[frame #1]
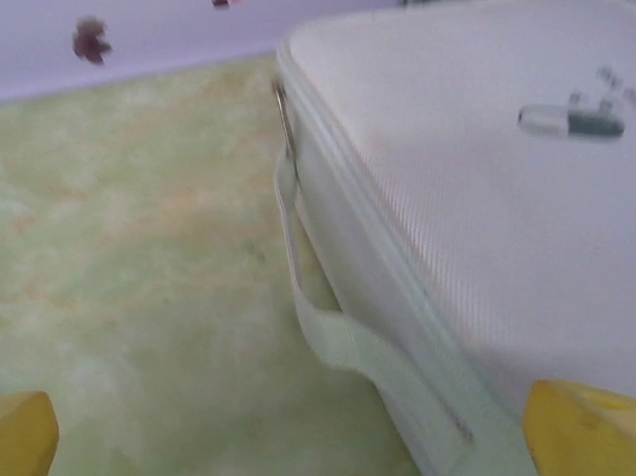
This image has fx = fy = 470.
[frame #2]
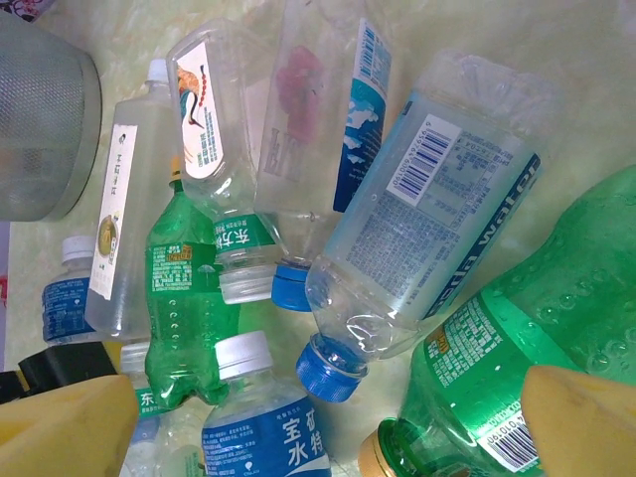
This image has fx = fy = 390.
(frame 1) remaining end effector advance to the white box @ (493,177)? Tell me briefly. Estimated 3.7 inches.
